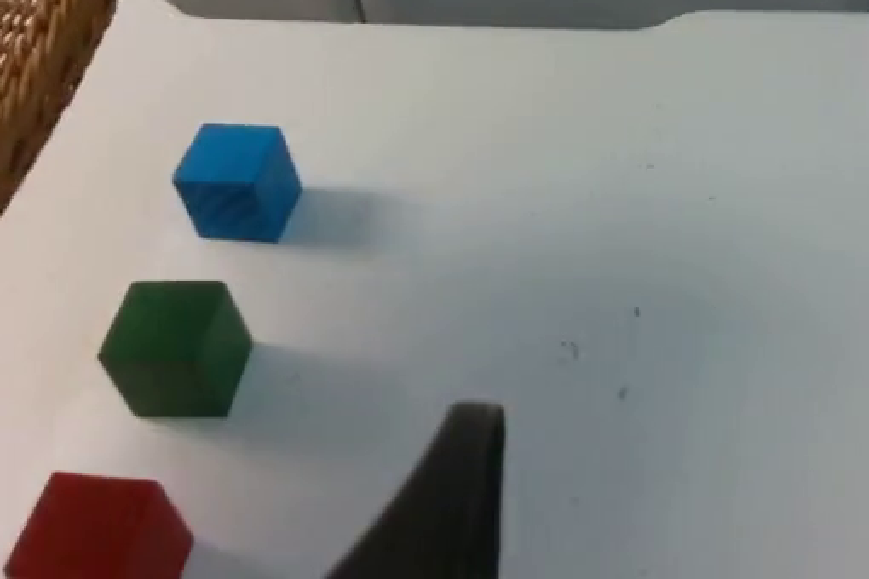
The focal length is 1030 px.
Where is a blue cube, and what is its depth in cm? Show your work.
Location: (239, 183)
Edges: (172, 177), (300, 186)
Size in pixels = sqrt((300 - 172)^2 + (186 - 177)^2) = 128 px
Actual size: about 7.7 cm
Depth = focal length * actual size / size in pixels = 1030 * 7.7 / 128 = 62.0 cm
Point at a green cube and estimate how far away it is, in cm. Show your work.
Location: (176, 346)
Edges: (101, 349), (251, 349)
Size in pixels = 251 - 101 = 150 px
Actual size: about 7.6 cm
Depth = focal length * actual size / size in pixels = 1030 * 7.6 / 150 = 52.2 cm
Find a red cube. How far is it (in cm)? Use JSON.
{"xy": [96, 533], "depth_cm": 43.4}
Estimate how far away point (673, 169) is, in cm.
64.7
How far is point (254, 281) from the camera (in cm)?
60.0
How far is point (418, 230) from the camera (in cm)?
62.2
